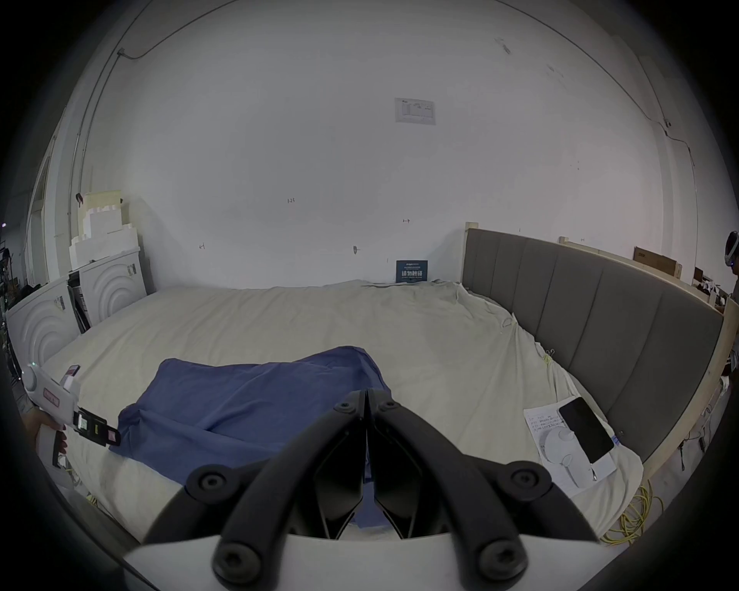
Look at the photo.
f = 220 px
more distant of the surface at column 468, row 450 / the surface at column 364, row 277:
surface at column 364, row 277
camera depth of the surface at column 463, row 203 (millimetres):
1081
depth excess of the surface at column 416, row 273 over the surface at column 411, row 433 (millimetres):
1144
